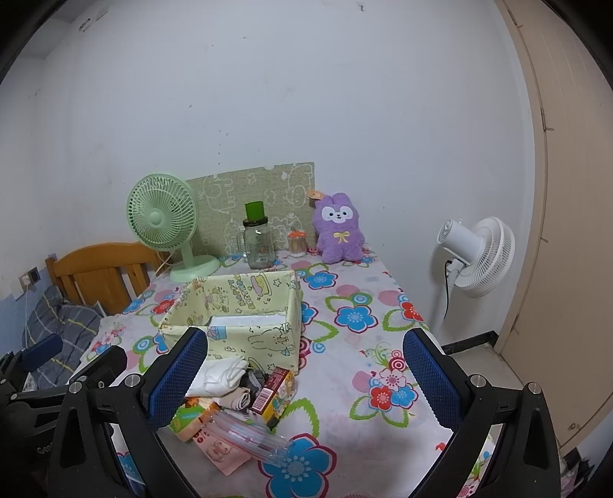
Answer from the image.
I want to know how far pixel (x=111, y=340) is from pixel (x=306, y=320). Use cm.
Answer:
44.8cm.
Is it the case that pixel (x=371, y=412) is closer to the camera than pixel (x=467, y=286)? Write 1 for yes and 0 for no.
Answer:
1
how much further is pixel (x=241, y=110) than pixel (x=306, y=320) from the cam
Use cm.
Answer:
17.3cm.
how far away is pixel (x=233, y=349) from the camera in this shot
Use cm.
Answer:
29.5cm.
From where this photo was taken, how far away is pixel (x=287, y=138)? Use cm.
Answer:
65.2cm.
